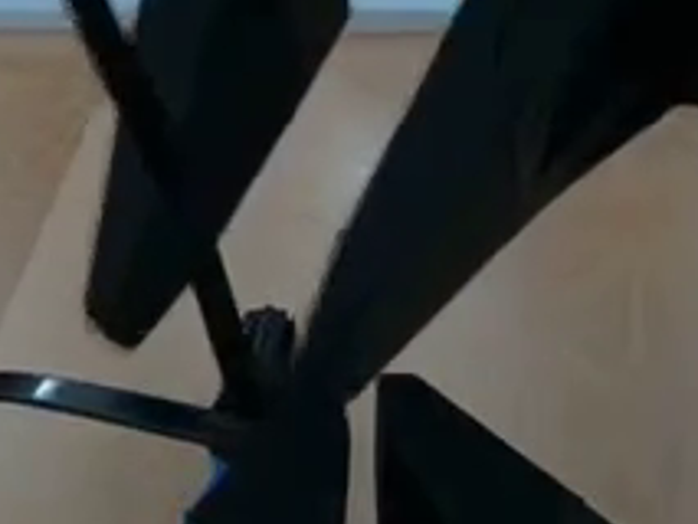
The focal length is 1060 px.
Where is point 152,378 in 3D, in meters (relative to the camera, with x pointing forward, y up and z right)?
(0.238, -0.026, -0.045)

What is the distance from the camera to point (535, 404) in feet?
0.762

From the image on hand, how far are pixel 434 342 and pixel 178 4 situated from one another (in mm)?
143

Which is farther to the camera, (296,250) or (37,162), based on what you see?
(37,162)

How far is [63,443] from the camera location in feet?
0.723

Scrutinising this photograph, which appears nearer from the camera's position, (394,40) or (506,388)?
(506,388)

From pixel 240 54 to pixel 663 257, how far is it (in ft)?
0.609

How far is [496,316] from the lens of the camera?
26.0cm

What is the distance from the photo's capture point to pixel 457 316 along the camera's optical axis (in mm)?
260

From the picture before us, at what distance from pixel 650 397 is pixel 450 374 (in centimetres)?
4.3

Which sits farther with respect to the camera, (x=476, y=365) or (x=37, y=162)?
(x=37, y=162)

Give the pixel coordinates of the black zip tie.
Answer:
(50, 394)

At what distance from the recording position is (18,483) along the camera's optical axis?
0.211 m

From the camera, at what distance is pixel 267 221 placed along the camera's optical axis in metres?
0.295

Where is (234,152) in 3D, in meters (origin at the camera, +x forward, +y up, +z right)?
(0.125, 0.013, -0.014)

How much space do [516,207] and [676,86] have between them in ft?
0.115

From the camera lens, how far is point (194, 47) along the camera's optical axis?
0.392 ft

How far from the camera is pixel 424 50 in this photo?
0.393m
